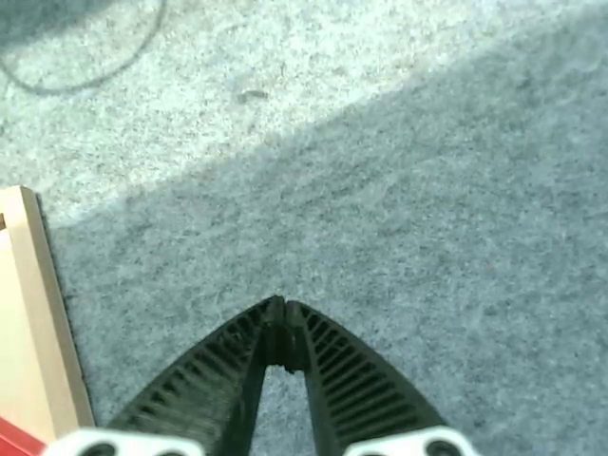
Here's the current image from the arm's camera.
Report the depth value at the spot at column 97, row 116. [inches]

The depth is 7.5 inches.

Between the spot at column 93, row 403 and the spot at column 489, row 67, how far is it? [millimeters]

Roughly 201 millimeters.

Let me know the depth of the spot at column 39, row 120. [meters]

The camera is 0.194 meters from the spot at column 39, row 120.

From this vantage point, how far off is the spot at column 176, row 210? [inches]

That's 6.9 inches.

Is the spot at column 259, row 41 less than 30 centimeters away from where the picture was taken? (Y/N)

Y

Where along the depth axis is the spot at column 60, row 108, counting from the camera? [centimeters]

Depth: 19.4 centimeters.

